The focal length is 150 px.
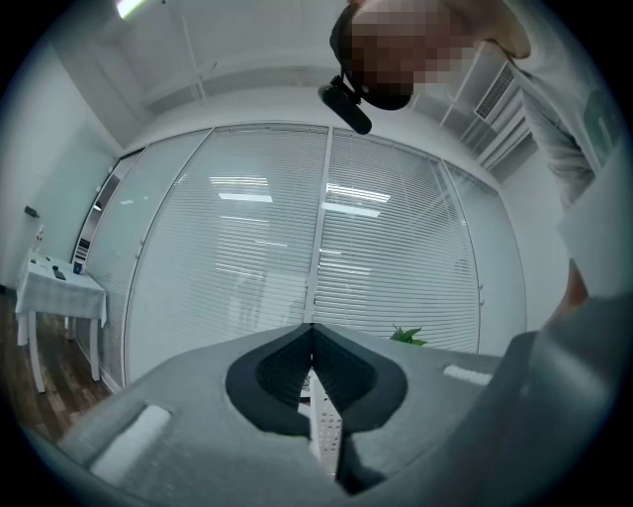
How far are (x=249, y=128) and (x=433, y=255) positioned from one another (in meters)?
1.76

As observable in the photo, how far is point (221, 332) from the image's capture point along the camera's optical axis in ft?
1.85

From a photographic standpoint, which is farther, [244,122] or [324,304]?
[244,122]

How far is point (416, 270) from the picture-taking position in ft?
2.37

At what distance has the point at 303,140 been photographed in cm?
100.2

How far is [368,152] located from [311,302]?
1.16m

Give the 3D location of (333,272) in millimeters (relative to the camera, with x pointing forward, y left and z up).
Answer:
(689, -82, -95)

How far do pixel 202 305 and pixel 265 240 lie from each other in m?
0.45

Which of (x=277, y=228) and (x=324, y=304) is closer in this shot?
(x=324, y=304)

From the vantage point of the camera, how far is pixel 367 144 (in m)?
1.05

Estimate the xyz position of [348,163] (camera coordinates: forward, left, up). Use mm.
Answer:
(937, -225, 617)

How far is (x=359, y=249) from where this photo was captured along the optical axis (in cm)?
73.7

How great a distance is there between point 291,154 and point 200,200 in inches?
26.76

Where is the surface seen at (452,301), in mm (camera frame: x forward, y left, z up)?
(676, -802, -289)

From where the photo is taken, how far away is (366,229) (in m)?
0.78

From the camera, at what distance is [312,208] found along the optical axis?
2.595 feet

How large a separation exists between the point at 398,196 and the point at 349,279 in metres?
0.66

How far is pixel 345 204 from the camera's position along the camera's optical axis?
0.82 metres

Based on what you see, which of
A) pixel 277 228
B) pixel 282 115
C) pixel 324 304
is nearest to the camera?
pixel 324 304

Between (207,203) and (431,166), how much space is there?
1.81m

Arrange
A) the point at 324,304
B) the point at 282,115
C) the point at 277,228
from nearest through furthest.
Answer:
1. the point at 324,304
2. the point at 277,228
3. the point at 282,115

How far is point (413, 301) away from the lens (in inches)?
26.30

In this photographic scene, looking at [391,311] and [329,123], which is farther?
[329,123]
